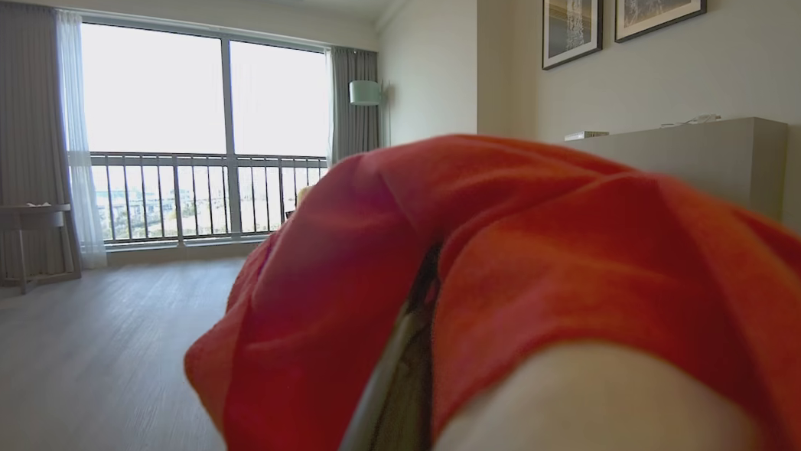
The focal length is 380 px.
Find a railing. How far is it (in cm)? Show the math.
Location: (173, 197)
Opposite edges: (207, 238), (209, 155)
Apparent size = sqrt((209 - 207)**2 + (238 - 155)**2) = 83 px
Actual size ~ 72.2 cm
Depth = focal length * actual size / apparent size = 380 * 72.2 / 83 = 330.6 cm
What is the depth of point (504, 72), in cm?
225.1
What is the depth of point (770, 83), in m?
1.18
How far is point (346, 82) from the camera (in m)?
3.50
